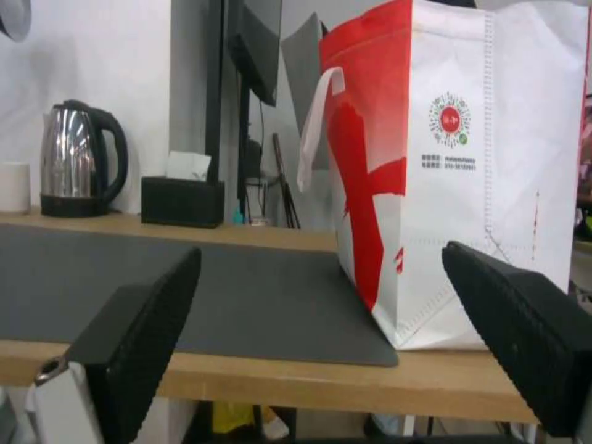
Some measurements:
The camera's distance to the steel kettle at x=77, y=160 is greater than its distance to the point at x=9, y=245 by 9.8 inches.
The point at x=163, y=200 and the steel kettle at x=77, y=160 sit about 9.0 inches from each other.
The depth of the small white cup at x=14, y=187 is 28.5 inches.
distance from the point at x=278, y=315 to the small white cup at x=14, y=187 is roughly 30.7 inches
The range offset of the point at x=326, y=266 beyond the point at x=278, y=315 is 8.7 inches.
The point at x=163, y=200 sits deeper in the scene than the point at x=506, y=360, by 28.0 inches.
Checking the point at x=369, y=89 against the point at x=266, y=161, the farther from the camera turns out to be the point at x=266, y=161.
